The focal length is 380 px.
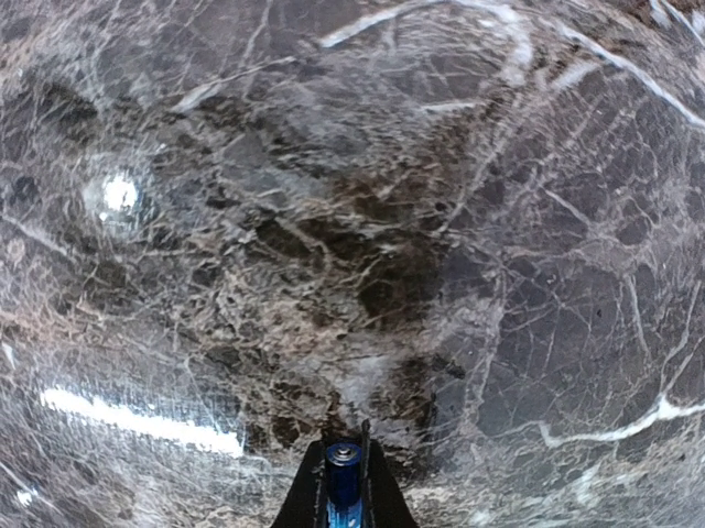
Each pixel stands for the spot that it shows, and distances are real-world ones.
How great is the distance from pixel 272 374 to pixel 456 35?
3.90 inches

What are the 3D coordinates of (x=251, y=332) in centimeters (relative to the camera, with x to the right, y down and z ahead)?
(-2.2, 1.7, 9.0)

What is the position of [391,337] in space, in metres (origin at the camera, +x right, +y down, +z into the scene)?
(0.012, 0.018, 0.091)

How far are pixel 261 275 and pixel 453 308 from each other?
0.156 feet

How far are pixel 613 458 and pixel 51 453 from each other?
20.3 cm

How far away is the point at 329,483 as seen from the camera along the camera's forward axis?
0.089m

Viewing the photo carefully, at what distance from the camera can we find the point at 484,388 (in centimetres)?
9.4

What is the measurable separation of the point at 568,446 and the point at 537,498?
0.075 ft

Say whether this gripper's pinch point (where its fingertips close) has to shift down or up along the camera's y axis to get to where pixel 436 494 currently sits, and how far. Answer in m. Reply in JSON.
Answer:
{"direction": "down", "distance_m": 0.019}

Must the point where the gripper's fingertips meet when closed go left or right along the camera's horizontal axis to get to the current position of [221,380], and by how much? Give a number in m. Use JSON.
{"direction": "left", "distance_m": 0.032}

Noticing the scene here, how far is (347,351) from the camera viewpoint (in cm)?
9.2

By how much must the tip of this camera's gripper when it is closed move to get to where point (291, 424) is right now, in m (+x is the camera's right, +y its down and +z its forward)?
(-0.014, -0.009, 0.000)

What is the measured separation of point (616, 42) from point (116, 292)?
165 mm

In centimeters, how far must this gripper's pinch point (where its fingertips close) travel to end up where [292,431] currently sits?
1.5

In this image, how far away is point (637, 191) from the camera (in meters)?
0.088

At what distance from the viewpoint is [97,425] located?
9.3 centimetres

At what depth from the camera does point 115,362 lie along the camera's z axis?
9.0cm

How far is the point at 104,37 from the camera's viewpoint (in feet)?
0.255

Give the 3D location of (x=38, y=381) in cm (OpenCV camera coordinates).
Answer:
(-9.8, 3.8, 9.1)

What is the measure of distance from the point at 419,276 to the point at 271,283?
0.116 feet

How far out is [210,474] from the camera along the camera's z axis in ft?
0.315

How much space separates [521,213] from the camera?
3.47 inches
